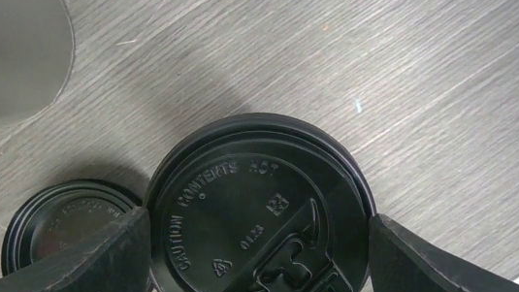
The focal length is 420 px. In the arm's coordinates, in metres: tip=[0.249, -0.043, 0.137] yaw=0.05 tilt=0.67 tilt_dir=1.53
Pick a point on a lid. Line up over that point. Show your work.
Lid: at (260, 200)
Spot straight below the gripper: (260, 221)
Gap right in the image ≈ 0.000 m
Gap up in the image ≈ 0.008 m
Image right, in the arm's axes = (cos(yaw), sin(yaw)) = (cos(0.05), sin(0.05)) = (0.999, 0.050)
Image up, in the arm's axes = (-sin(yaw), cos(yaw)) = (-0.050, 0.999)
Move = gap right · image right + gap up · image up = 0.000 · (0.999, 0.050) + 0.008 · (-0.050, 0.999) = (0.000, 0.008) m
Goal = tip + move = (0.249, -0.043) + (0.000, 0.008) = (0.249, -0.035) m
Length of the move = √(0.000² + 0.008²) = 0.008 m
Lined up already (within 0.02 m)? 0.008 < 0.02, so yes
